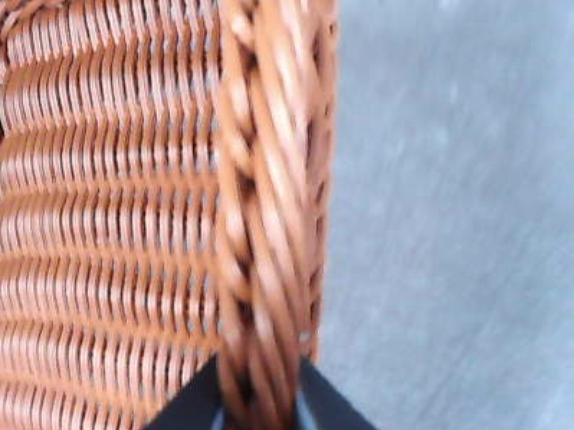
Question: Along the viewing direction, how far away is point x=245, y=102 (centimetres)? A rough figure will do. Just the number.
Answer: 11

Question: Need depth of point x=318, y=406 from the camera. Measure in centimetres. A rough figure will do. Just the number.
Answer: 10

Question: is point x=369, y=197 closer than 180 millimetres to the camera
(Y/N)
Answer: N

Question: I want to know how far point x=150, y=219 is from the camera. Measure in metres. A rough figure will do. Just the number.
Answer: 0.21

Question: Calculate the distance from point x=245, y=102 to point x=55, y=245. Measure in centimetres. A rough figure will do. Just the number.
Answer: 15

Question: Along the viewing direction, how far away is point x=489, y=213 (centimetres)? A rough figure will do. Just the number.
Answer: 36

